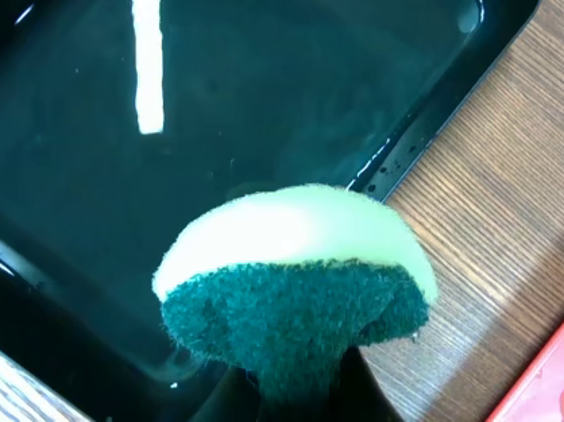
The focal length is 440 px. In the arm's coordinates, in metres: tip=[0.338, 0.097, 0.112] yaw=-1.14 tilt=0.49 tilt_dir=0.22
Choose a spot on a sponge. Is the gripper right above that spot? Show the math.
Sponge: at (294, 274)
Where the gripper would land: (270, 254)
Error right in the picture ≈ -0.004 m
Error up in the picture ≈ 0.020 m, after correcting for the viewing angle (in raw pixels, the point is below the landing spot)
Picture right, in the arm's axes = (cos(yaw), sin(yaw)) = (cos(-1.14), sin(-1.14)) = (0.418, -0.909)
Picture up, in the arm's axes = (-sin(yaw), cos(yaw)) = (0.909, 0.418)
Move = error right * picture right + error up * picture up = -0.004 * (0.418, -0.909) + 0.020 * (0.909, 0.418) = (0.017, 0.012) m
Goal = tip + move = (0.338, 0.097) + (0.017, 0.012) = (0.355, 0.109) m
Distance to move = sqrt(0.017^2 + 0.012^2) = 0.021 m
Lined up (within 0.02 m)? 0.021 >= 0.02, so no
